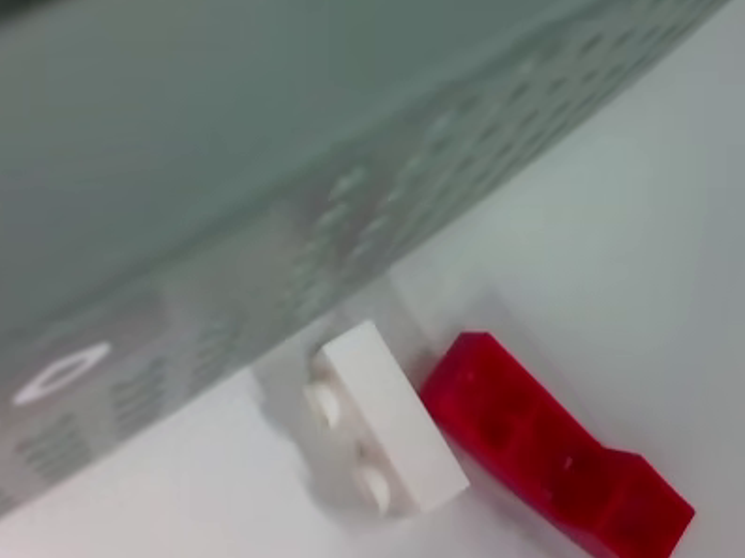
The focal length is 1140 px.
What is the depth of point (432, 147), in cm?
10.8
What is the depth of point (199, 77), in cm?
4.3
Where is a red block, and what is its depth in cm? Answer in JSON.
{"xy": [560, 481], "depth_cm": 19.1}
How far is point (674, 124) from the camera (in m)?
0.223
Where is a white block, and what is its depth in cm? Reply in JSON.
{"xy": [381, 442], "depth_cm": 18.0}
